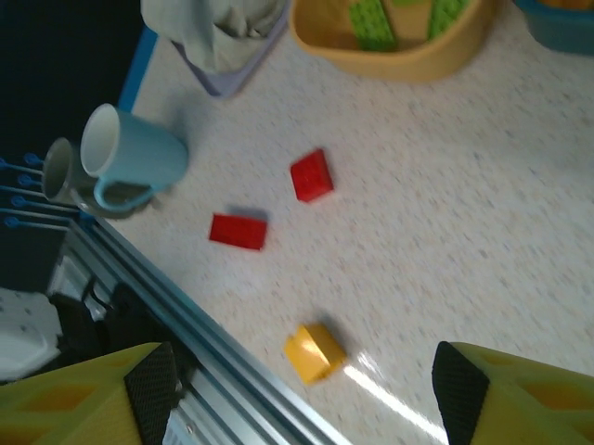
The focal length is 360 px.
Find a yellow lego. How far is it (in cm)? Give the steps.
Pixel: (313, 352)
Edge pixels: (298, 327), (330, 375)
Size in the image = √((330 − 298)² + (375 − 327)²) = 58 px
Physical size ≈ 4.8 cm
Depth = focal length × physical size / size in the image = 360 × 4.8 / 58 = 29.8 cm
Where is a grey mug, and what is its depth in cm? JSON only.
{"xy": [60, 168], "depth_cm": 46.3}
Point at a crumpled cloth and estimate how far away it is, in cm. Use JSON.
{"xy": [218, 28], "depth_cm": 39.3}
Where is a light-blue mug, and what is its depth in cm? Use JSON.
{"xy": [135, 154], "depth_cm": 41.1}
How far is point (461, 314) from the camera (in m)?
0.267
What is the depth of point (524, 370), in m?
0.072
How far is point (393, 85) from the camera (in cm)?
32.4
